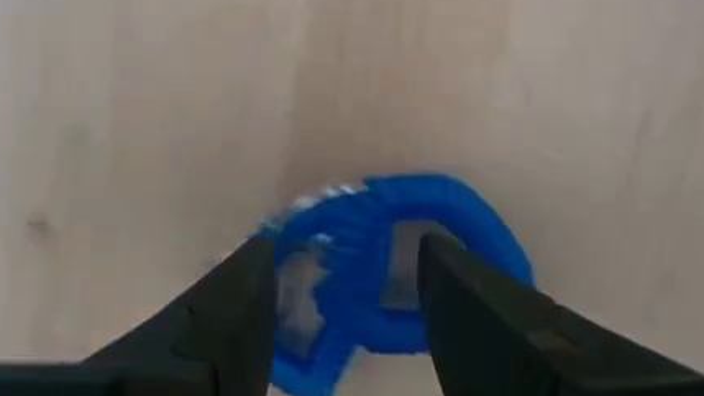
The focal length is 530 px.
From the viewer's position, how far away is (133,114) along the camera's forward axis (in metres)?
0.137

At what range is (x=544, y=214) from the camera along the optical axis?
14.0 cm

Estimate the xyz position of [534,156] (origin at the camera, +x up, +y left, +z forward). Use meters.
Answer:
(0.010, -0.045, 0.138)

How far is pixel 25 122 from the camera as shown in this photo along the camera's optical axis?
138mm

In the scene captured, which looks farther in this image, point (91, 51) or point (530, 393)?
point (91, 51)

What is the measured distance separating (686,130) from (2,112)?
17.8 centimetres

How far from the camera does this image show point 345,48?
5.26 inches

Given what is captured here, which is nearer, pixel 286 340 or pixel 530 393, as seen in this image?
pixel 530 393

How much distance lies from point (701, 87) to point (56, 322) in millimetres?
181

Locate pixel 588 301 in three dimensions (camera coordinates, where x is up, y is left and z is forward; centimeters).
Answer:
(-2.6, -6.0, 14.3)

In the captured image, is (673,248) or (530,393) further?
(673,248)

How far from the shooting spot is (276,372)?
0.446 feet

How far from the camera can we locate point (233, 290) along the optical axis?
77 mm

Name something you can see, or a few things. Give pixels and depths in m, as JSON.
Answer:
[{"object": "blue spring keychain", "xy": [381, 263], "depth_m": 0.132}]

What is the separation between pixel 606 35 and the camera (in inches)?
5.25

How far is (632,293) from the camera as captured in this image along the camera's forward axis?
14.4 centimetres

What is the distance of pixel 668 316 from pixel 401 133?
0.271 feet
